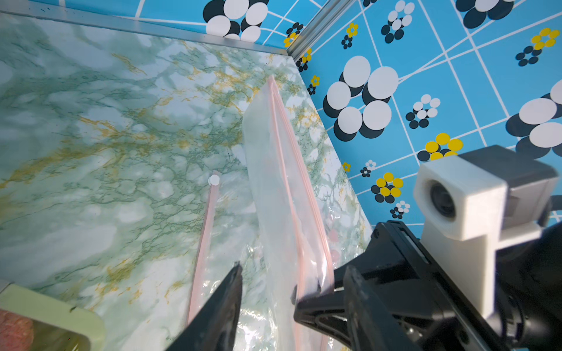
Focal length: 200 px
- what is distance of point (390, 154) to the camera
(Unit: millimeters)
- 580 mm
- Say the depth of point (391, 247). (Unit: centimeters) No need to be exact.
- 15 cm
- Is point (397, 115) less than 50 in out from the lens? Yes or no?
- Yes
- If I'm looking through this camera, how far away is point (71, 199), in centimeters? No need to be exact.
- 20 cm
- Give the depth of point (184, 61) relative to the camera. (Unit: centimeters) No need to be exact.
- 35 cm
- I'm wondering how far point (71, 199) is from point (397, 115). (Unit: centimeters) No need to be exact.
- 64 cm
